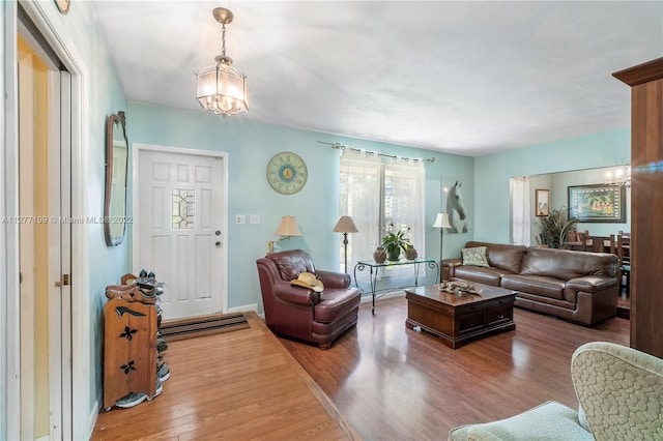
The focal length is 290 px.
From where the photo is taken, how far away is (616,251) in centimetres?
411

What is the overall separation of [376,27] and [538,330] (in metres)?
3.45

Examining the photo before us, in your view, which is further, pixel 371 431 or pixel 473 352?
pixel 473 352

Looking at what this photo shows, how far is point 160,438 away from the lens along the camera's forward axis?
5.22 feet

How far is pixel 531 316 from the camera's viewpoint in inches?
147

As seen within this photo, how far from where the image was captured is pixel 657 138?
1089mm

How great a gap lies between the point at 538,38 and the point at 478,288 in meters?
2.50

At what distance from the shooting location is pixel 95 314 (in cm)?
176

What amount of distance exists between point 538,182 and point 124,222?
6053mm

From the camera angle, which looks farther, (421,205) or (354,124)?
(421,205)

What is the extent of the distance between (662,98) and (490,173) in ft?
15.1

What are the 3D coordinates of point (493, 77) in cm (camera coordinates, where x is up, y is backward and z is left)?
(120, -247, -136)

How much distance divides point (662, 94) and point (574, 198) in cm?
514

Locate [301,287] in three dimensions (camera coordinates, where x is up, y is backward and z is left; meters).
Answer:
(-0.66, -2.91, 0.29)

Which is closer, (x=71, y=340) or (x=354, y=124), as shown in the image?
(x=71, y=340)

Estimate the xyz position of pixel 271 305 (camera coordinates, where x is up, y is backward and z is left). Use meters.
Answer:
(-0.89, -3.09, 0.62)

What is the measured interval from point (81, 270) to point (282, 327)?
1903 mm

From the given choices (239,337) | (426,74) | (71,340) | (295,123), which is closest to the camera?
(71,340)

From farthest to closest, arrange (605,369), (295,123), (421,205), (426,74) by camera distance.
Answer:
(421,205), (295,123), (426,74), (605,369)

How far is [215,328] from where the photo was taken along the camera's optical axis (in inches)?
120

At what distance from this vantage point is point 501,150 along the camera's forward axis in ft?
16.7

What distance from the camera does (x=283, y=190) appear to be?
3842 mm

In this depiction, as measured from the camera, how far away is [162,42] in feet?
6.69
